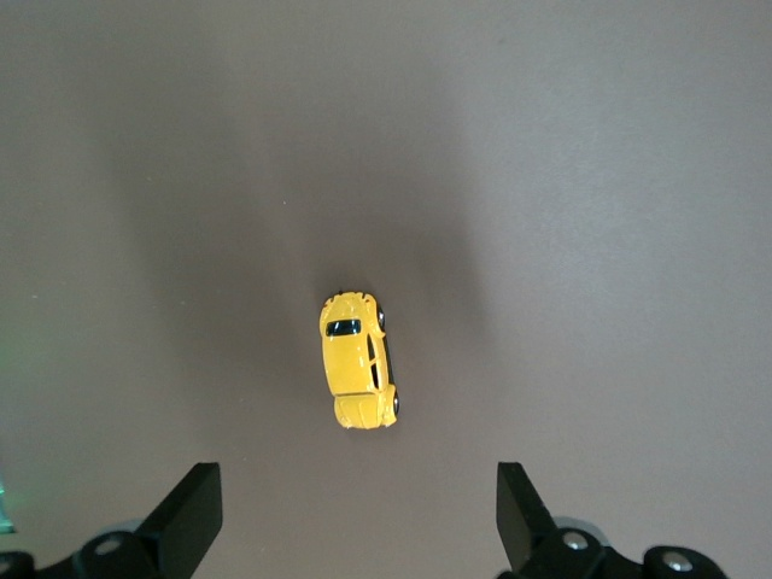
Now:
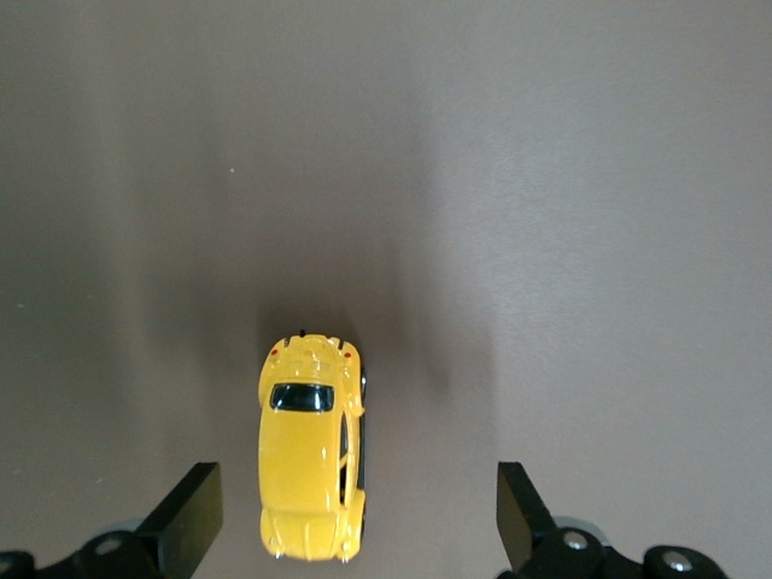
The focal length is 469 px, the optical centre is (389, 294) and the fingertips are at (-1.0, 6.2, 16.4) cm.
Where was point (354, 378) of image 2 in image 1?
[372, 313]
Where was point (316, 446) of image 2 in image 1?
[355, 355]
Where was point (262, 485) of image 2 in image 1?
[330, 382]
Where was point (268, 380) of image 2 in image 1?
[324, 321]
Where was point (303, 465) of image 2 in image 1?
[349, 365]
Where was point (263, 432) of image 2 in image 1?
[325, 350]
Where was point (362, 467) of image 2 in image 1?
[390, 369]
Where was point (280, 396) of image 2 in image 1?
[331, 329]
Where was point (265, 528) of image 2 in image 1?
[338, 411]
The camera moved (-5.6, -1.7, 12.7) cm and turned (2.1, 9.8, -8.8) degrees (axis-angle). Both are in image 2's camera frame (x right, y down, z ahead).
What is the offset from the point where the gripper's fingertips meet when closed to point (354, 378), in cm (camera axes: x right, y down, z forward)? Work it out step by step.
In image 1: (372, 313)
Lens distortion: small
Corrected for the turn = (372, 313) rotated by (-2.1, -9.8, 8.8) degrees = (286, 322)
Shift in x = 286 − 354 = -68 px
Pixels from centre = 286 − 389 = -103 px
Depth = (focal length × move right − pixels from centre × move ahead) / shift = (469 × (-5.6) − (-103) × 12.7) / (-68) = (-2626.4 − (-1308.1)) / (-68) = -1318.3 / (-68) = 19.4 cm
Right of the camera = (x − centre x) × depth / focal length = (354 − 389) × 19.4 / 469 = -1.4 cm
Down from the camera = (y − centre y) × depth / focal length = (378 − 294) × 19.4 / 469 = 3.5 cm
From the fingertips = (right, down, depth) − fingertips = (-1.4, 3.5, 19.4) − (-1.0, 6.2, 16.4) = (-0.4, -2.7, 3.0) cm
Between the fingers? no
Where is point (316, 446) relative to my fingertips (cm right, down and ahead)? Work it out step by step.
In image 1: (355, 355)
Lens distortion: small
Corrected for the turn = (355, 355) rotated by (-2.1, -9.8, 8.8) degrees = (262, 362)
Shift in y = 362 − 446 = -84 px
Pixels from centre = 362 − 294 = 68 px
Depth = (focal length × move down − pixels from centre × move ahead) / shift = (469 × (-1.7) − 68 × 12.7) / (-84) = (-797.3 − 863.6) / (-84) = -1660.9 / (-84) = 19.8 cm
Right of the camera = (x − centre x) × depth / focal length = (316 − 389) × 19.8 / 469 = -3.1 cm
Down from the camera = (y − centre y) × depth / focal length = (446 − 294) × 19.8 / 469 = 6.4 cm
From the fingertips = (right, down, depth) − fingertips = (-3.1, 6.4, 19.8) − (-1.0, 6.2, 16.4) = (-2.1, 0.2, 3.4) cm
Between the fingers? no
